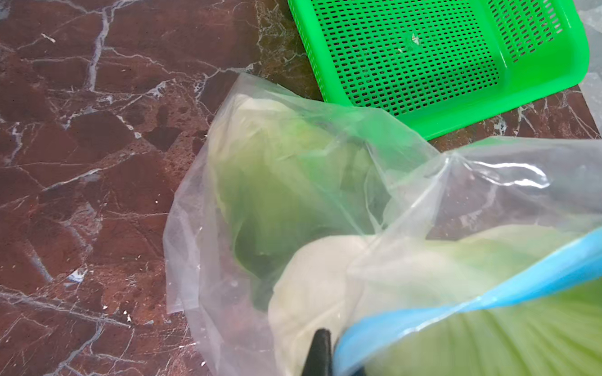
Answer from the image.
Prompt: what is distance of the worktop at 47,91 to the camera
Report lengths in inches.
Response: 11.6 inches

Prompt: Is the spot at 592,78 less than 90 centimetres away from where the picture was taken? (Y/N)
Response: Y

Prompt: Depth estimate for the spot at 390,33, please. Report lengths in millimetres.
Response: 387 millimetres

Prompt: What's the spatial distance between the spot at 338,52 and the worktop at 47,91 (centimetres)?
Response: 28.7 centimetres

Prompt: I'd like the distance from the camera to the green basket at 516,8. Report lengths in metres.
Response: 0.393 metres

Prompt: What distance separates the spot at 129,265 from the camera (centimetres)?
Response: 28.6 centimetres

